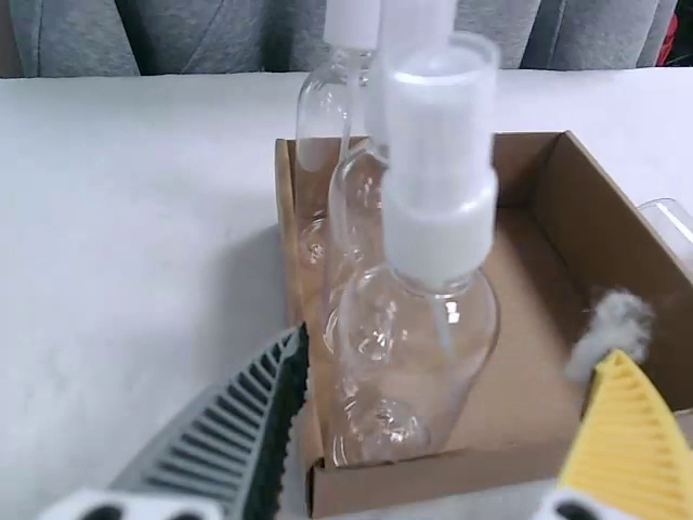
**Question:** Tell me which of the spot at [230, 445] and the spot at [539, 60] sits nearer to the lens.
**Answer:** the spot at [230, 445]

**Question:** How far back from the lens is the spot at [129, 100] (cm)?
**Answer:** 42.6 centimeters

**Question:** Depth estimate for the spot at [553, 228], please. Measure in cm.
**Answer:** 30.8 centimeters

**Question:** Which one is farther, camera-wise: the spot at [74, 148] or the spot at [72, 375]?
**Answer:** the spot at [74, 148]

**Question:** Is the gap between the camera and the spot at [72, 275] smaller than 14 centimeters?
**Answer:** no

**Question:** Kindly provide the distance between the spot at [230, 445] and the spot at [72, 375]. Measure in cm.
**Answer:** 18.0 centimeters

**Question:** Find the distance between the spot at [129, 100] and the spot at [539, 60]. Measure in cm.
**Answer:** 38.8 centimeters

